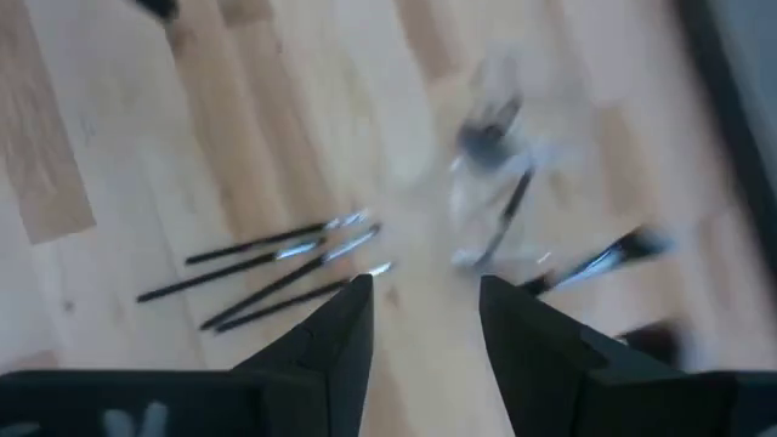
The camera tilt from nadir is 5°.
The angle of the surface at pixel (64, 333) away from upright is 90°.
